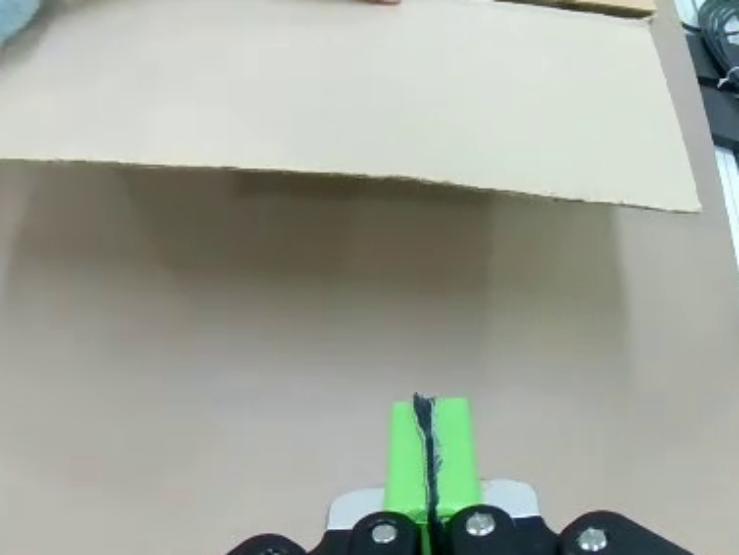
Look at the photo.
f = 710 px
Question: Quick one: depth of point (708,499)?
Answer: 34.6 cm

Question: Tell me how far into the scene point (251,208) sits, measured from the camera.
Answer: 40.4 cm

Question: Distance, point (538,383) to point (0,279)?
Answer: 30.8 cm

